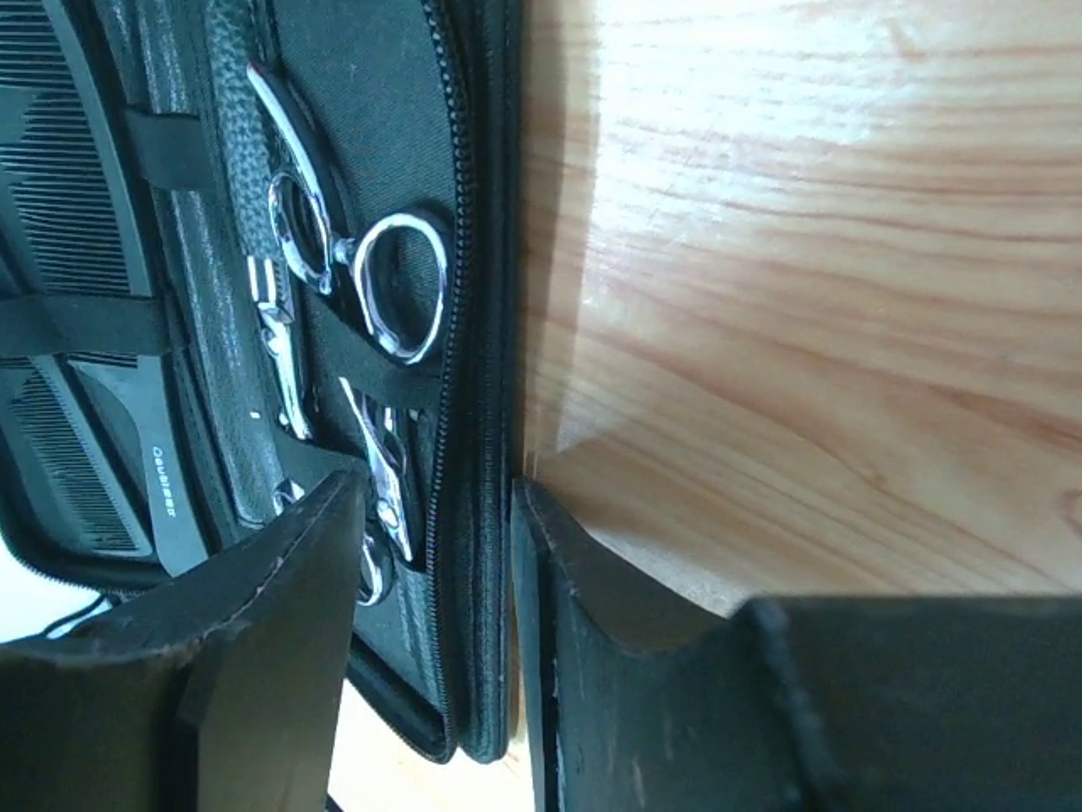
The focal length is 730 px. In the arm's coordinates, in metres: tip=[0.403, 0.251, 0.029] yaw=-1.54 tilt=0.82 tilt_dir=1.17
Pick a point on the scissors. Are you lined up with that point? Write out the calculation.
Scissors: at (300, 215)
Where the gripper would land if it went straight down: (435, 489)
Error right in the image ~ -0.041 m
Error up in the image ~ 0.048 m
Image right, in the arm's axes = (cos(yaw), sin(yaw)) = (cos(-1.54), sin(-1.54)) = (0.031, -1.000)
Image up, in the arm's axes = (-sin(yaw), cos(yaw)) = (1.000, 0.031)
Move = error right * image right + error up * image up = -0.041 * (0.031, -1.000) + 0.048 * (1.000, 0.031) = (0.047, 0.042) m
Goal = tip + move = (0.403, 0.251) + (0.047, 0.042) = (0.450, 0.293) m
Distance to move = sqrt(0.047**2 + 0.042**2) = 0.063 m
Lined up (within 0.02 m)? 0.063 >= 0.02, so no
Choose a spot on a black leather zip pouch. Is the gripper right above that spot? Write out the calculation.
Black leather zip pouch: at (174, 195)
Where the gripper would land if it went straight down: (435, 489)
Error right in the image ~ -0.096 m
Error up in the image ~ 0.042 m
Image right, in the arm's axes = (cos(yaw), sin(yaw)) = (cos(-1.54), sin(-1.54)) = (0.031, -1.000)
Image up, in the arm's axes = (-sin(yaw), cos(yaw)) = (1.000, 0.031)
Move = error right * image right + error up * image up = -0.096 * (0.031, -1.000) + 0.042 * (1.000, 0.031) = (0.039, 0.097) m
Goal = tip + move = (0.403, 0.251) + (0.039, 0.097) = (0.442, 0.348) m
Distance to move = sqrt(0.039**2 + 0.097**2) = 0.105 m
Lined up (within 0.02 m)? 0.105 >= 0.02, so no
